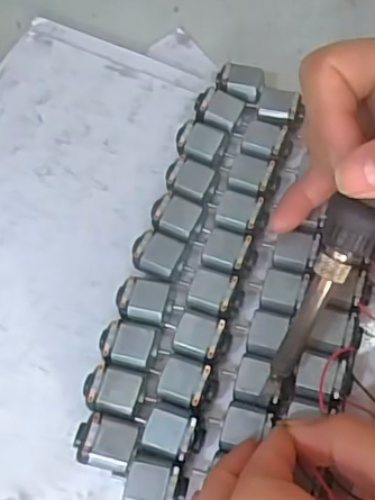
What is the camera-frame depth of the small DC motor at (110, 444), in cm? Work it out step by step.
Opposite edges: (77, 434), (135, 453)
Actual size parallel to the image plane ≈ 2.4 cm
Size in the image = √((135 − 77)² + (453 − 434)²) = 61 px
Focal length ≈ 620 px
Depth = focal length × actual size ÷ size in the image = 620 × 2.4 ÷ 61 = 24.4 cm
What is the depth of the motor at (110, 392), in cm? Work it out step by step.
Opposite edges: (84, 385), (142, 398)
Actual size parallel to the image plane ≈ 2.5 cm
Size in the image = √((142 − 84)² + (398 − 385)²) = 59 px
Depth = focal length × actual size ÷ size in the image = 620 × 2.5 ÷ 59 = 26.3 cm
